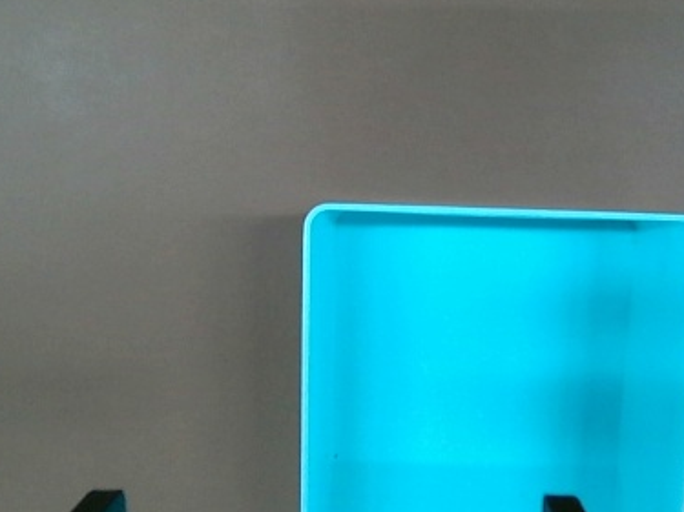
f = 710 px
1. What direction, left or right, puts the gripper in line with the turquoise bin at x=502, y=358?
My answer: right.
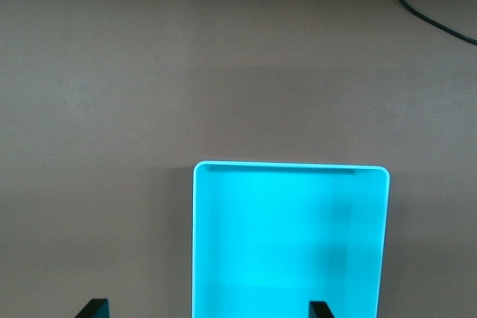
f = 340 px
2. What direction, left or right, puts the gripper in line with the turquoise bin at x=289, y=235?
My answer: right.
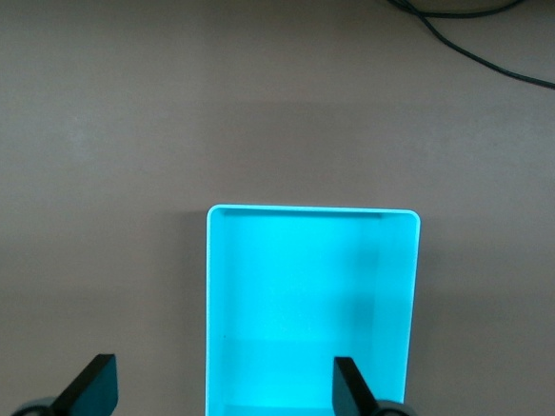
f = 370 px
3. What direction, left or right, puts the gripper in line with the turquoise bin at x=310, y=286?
My answer: right.
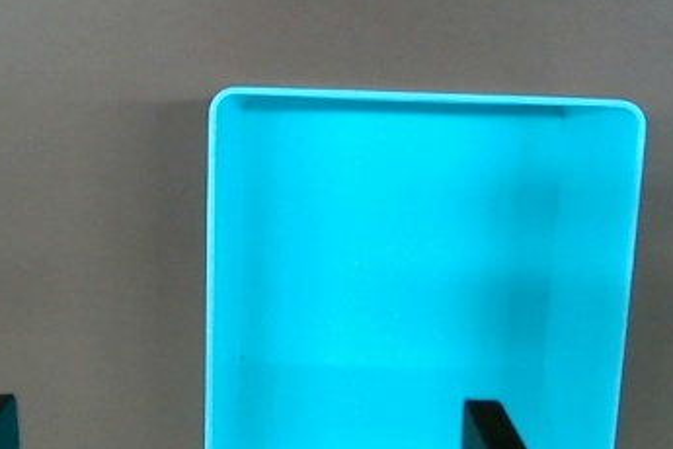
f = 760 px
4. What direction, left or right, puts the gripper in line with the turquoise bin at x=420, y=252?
My answer: right.
